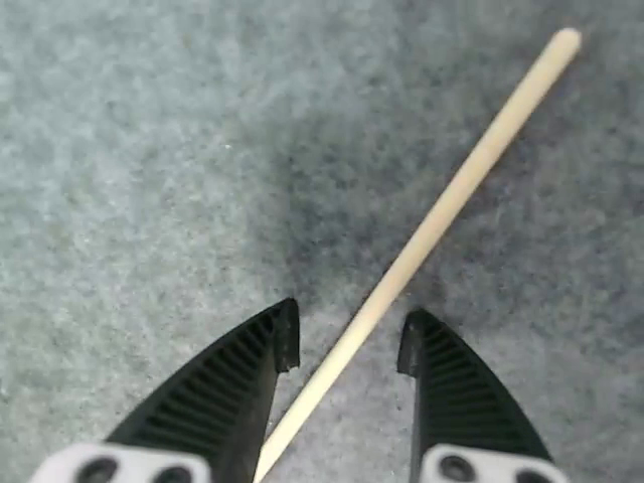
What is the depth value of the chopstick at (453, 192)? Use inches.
5.2 inches.
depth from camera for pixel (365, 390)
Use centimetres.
15.5 centimetres.
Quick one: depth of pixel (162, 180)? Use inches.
5.9 inches.
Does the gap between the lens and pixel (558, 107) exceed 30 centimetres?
No.
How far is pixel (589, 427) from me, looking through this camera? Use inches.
5.7 inches.
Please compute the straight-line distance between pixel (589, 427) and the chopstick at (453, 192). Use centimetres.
8.8 centimetres.
